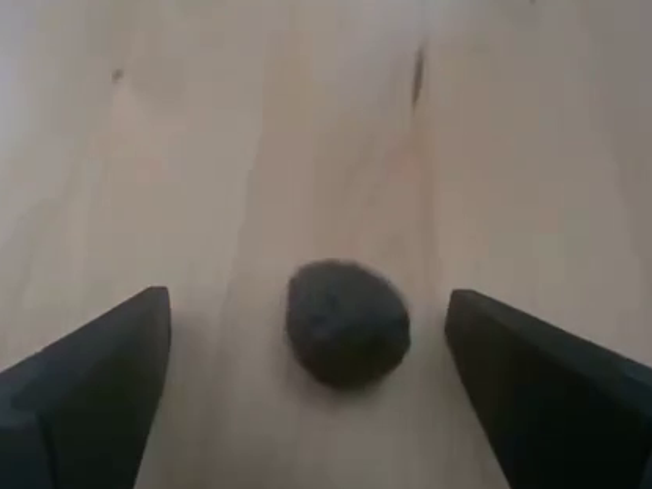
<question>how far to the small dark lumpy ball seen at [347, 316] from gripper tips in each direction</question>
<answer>right: 5 mm, up: 9 mm, back: 15 mm</answer>
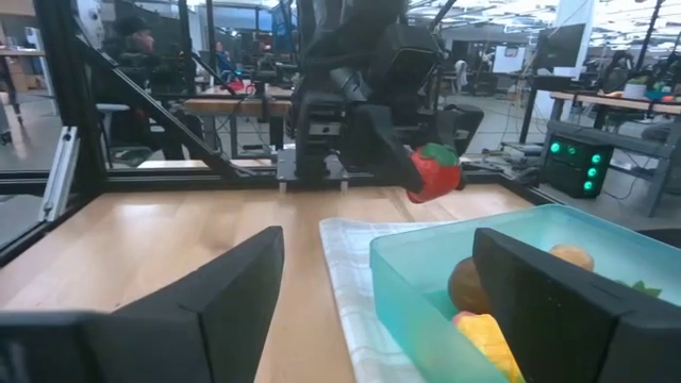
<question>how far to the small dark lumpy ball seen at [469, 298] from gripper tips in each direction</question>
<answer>right: 95 mm, down: 126 mm, forward: 133 mm</answer>
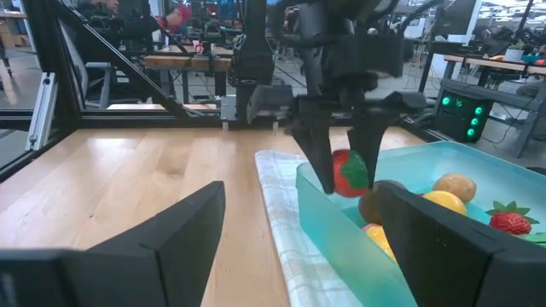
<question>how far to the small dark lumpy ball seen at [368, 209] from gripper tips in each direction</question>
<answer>right: 89 mm, down: 101 mm, forward: 149 mm</answer>
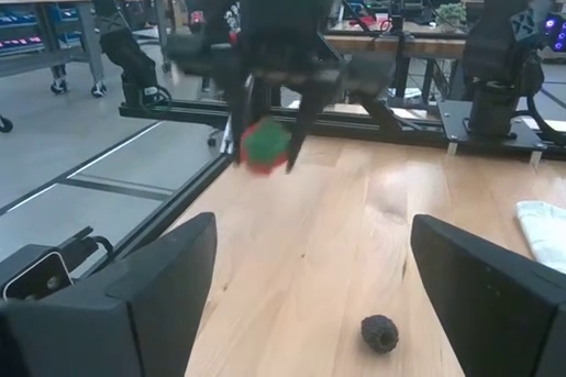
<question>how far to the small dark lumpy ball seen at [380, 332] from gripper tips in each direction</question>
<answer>right: 54 mm, down: 120 mm, forward: 83 mm</answer>
